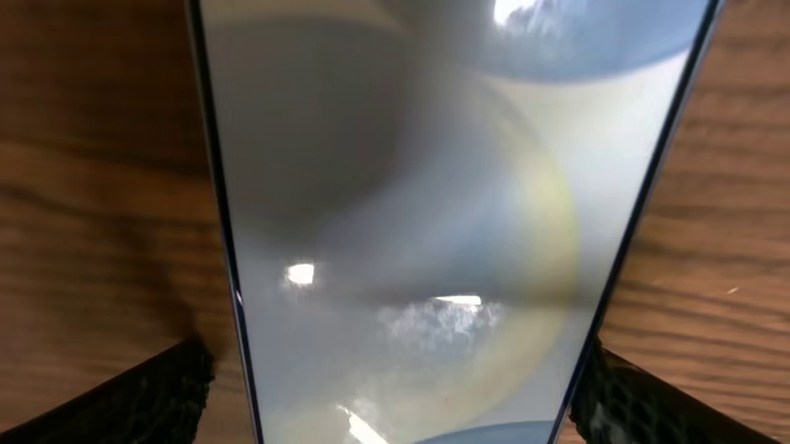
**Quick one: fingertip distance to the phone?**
5.6 cm.

